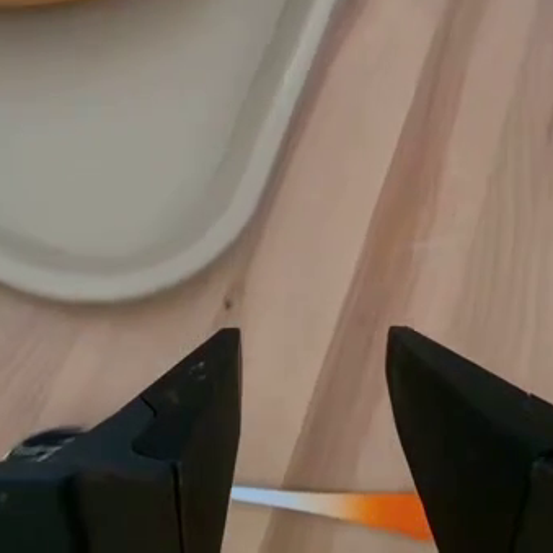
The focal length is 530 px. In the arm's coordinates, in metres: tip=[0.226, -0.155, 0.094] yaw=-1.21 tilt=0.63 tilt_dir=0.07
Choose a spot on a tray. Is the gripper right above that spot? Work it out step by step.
Tray: at (41, 142)
Spot straight below the gripper: (234, 378)
Gap right in the image ≈ -0.082 m
Gap up in the image ≈ 0.095 m
Image right, in the arm's axes = (cos(yaw), sin(yaw)) = (cos(-1.21), sin(-1.21)) = (0.353, -0.936)
Image up, in the arm's axes = (-sin(yaw), cos(yaw)) = (0.936, 0.353)
Move = gap right × image right + gap up × image up = -0.082 × (0.353, -0.936) + 0.095 × (0.936, 0.353) = (0.060, 0.110) m
Target = tip + move = (0.226, -0.155) + (0.060, 0.110) = (0.286, -0.045) m
Distance to move = √(0.060² + 0.110²) = 0.125 m
Lined up (within 0.02 m)? 0.125 ≥ 0.02, so no
